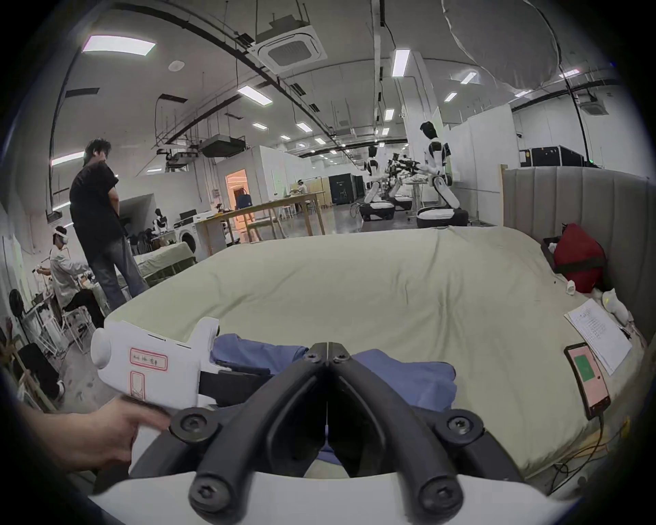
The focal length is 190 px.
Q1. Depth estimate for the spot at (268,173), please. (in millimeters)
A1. about 6821 mm

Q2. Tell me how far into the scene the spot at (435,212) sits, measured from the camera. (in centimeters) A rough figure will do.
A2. about 221 cm

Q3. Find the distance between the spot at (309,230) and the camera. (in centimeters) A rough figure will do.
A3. about 211 cm

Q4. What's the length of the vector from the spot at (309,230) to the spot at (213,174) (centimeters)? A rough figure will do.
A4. about 734 cm

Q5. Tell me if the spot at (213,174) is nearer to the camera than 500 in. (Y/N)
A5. Y

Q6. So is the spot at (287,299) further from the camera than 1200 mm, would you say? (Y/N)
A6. N

